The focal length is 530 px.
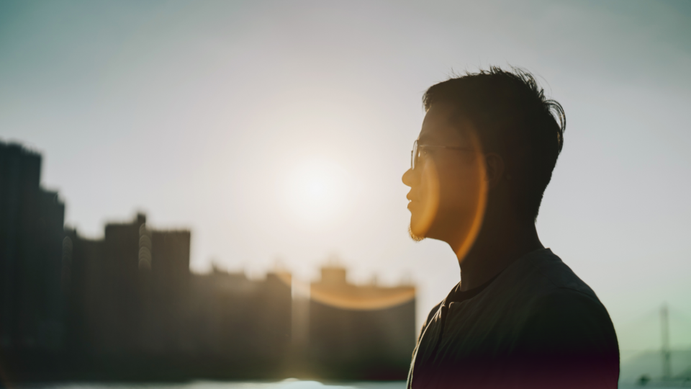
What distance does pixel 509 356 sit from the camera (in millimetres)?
1428

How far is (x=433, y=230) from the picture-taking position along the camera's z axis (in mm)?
2062

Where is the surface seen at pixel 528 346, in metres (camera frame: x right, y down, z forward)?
(0.48, 0.40, 1.40)

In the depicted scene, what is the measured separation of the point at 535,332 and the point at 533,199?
2.13 ft

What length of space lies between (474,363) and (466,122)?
2.95 ft

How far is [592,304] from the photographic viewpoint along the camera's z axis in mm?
1379

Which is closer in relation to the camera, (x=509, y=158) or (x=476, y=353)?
(x=476, y=353)

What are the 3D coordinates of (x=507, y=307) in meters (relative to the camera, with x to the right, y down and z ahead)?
(0.47, 0.33, 1.54)

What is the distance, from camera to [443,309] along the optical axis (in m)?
1.93

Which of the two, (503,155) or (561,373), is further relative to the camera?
(503,155)

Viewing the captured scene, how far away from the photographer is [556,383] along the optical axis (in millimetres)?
1352

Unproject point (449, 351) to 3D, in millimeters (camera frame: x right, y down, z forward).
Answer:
(328, 494, 1672)

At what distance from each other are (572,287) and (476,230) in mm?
544

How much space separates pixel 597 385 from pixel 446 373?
0.44 m

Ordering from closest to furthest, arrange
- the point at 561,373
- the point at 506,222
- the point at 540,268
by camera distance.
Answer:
the point at 561,373
the point at 540,268
the point at 506,222

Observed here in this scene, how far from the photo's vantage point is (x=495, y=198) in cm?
191

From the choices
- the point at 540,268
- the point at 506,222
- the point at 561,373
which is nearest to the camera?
the point at 561,373

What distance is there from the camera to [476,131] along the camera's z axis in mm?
1958

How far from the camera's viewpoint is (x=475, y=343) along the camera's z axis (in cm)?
157

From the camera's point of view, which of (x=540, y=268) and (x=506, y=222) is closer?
(x=540, y=268)

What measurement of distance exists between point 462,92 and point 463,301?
80cm

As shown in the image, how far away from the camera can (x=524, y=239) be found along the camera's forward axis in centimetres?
185

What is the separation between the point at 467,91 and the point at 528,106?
0.23 m
